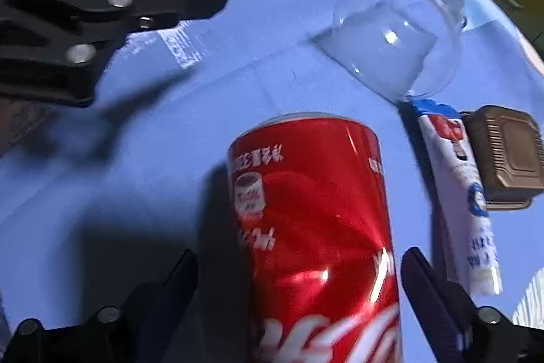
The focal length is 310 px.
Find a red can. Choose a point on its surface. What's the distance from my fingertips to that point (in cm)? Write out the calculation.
Where the fingertips would meet: pixel (301, 258), depth: about 12.9 cm
Red can: pixel (306, 176), depth: about 9.6 cm
Forward = object depth - fingertip depth = 9.6 - 12.9 = -3.3 cm
Right of the fingertips: about 0.1 cm
Down from the fingertips: about -3.6 cm
Straight-line distance = sqrt(forward^2 + right^2 + down^2) = sqrt((-3.3)^2 + 0.1^2 + (-3.6)^2) = 4.9 cm
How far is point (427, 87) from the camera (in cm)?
19.3
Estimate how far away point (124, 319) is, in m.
0.07
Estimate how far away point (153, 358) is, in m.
0.07
